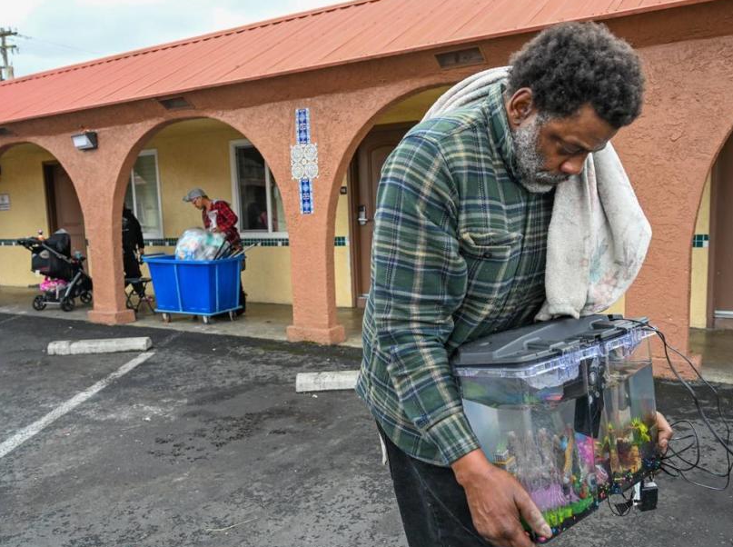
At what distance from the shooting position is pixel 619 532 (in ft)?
9.74

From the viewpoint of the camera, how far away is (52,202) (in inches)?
497

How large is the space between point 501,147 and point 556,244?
0.28 m

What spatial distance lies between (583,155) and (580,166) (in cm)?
3

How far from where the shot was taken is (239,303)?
8.80 meters

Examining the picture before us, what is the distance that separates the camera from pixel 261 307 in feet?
31.9

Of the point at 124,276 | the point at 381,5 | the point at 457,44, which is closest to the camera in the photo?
the point at 457,44

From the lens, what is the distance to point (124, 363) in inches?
260

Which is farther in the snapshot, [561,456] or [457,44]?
[457,44]

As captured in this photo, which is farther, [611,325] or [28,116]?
[28,116]

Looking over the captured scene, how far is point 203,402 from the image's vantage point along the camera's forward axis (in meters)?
5.27

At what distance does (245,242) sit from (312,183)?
3.35 m

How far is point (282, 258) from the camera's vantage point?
9.74 m

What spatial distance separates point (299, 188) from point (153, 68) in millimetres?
3718

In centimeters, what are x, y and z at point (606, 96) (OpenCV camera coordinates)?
(51, -37, 132)

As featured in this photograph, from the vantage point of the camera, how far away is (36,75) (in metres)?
12.1

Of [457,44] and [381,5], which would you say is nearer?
[457,44]

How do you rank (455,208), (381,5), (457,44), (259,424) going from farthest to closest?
(381,5), (457,44), (259,424), (455,208)

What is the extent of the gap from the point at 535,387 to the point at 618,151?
4254mm

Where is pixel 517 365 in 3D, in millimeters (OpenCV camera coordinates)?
(330, 202, 1353)

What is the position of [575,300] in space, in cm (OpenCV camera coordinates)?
(53, 7, 156)

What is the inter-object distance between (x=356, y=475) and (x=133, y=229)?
294 inches

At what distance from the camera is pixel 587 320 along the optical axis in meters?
1.60
